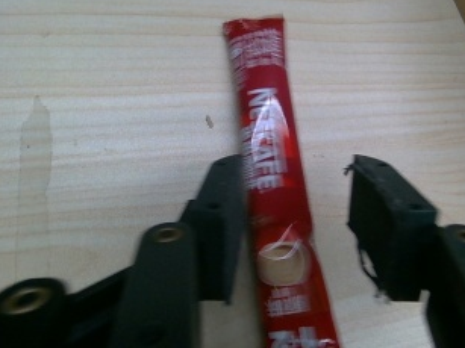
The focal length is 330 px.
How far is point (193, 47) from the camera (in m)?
0.14
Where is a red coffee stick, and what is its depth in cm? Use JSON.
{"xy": [293, 294], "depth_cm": 9.7}
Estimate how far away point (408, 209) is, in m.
0.07
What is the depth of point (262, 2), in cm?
15.7
